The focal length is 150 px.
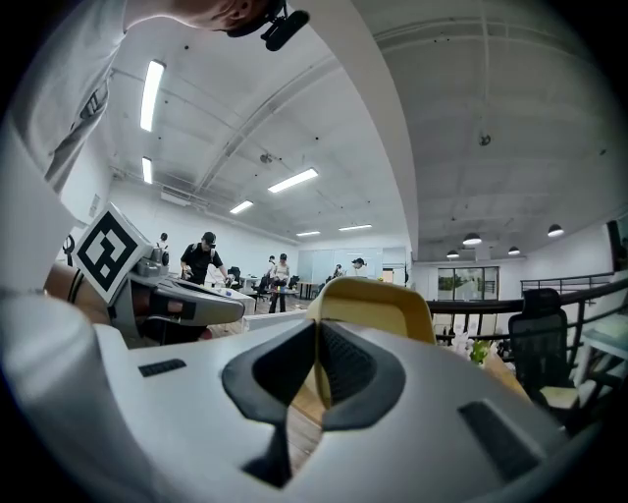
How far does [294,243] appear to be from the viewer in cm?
719.7

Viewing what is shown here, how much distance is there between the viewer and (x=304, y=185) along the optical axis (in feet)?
13.27

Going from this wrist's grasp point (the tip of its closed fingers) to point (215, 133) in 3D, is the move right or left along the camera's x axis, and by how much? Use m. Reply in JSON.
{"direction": "left", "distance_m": 1.905}

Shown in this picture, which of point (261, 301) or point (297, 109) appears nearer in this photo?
point (297, 109)

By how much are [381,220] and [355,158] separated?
10.471 ft

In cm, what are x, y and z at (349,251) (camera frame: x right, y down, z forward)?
(127.7, 15.0, 590.0)

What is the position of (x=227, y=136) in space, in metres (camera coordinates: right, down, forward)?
(-1.707, -2.084, 2.125)

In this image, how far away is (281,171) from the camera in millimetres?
3514

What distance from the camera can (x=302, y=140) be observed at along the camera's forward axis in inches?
99.30

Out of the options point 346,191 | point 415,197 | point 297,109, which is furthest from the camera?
point 346,191

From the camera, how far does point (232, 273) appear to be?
17.079 feet

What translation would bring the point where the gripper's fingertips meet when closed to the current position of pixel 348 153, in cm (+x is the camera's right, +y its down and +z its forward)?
(64.8, -201.6, 266.9)

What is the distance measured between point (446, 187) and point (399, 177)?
2.98m

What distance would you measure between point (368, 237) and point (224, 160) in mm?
5313

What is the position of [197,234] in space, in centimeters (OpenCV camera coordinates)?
(-422.2, -45.5, 433.9)

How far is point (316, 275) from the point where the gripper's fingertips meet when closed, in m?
6.40

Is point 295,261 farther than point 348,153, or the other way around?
point 295,261

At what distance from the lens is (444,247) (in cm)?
528.5

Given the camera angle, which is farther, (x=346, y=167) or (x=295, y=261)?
(x=295, y=261)

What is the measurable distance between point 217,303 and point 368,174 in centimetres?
396.5

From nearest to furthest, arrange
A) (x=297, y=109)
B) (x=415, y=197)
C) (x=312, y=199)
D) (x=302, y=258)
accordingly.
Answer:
(x=415, y=197), (x=297, y=109), (x=312, y=199), (x=302, y=258)

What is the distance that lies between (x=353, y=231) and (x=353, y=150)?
3636mm

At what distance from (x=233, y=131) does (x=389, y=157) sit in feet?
8.87

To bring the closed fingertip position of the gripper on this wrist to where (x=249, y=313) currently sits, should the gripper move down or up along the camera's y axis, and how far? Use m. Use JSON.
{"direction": "down", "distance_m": 0.883}

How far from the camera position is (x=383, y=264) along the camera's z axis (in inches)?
209.22

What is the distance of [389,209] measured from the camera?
4898mm

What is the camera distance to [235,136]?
2042mm
